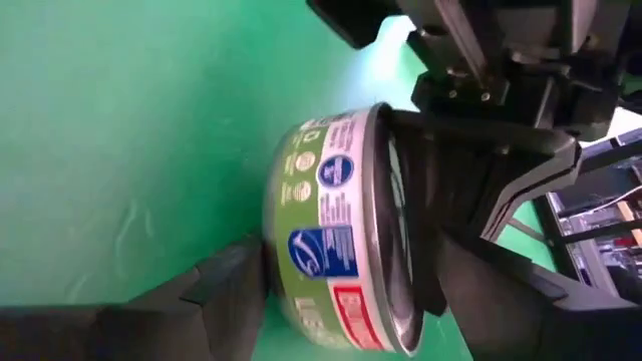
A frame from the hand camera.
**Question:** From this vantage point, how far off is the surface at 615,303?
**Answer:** approximately 57 millimeters

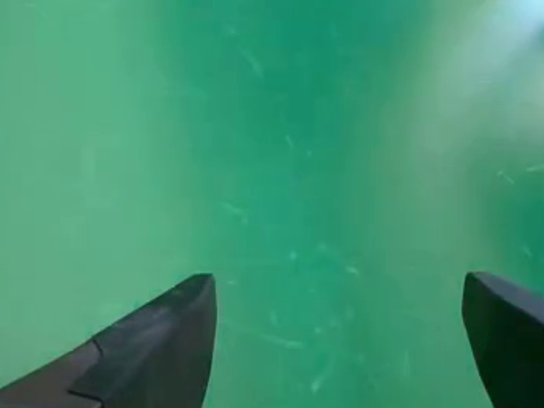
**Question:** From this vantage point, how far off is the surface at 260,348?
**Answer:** approximately 169 millimeters

